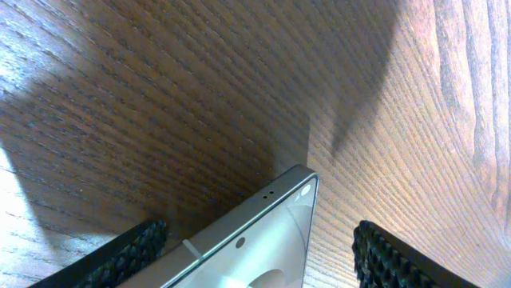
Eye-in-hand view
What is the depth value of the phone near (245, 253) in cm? Roughly 8.1 centimetres.
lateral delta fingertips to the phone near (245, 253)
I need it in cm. 0.3 centimetres left.
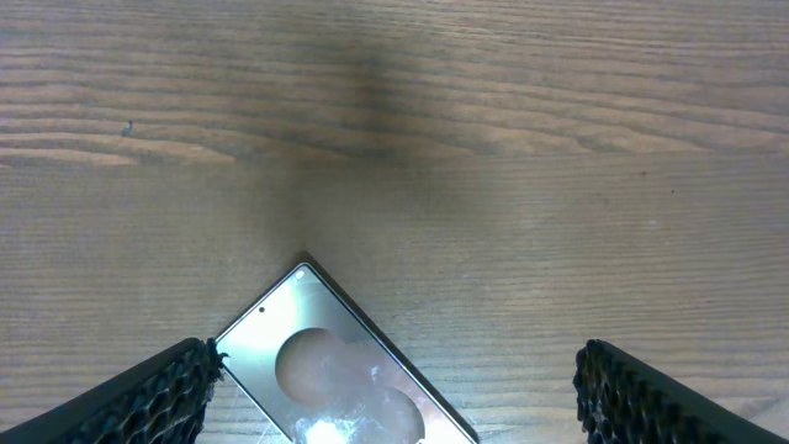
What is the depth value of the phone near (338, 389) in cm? Roughly 24.1 centimetres.
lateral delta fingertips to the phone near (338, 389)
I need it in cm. 3.5 centimetres left.
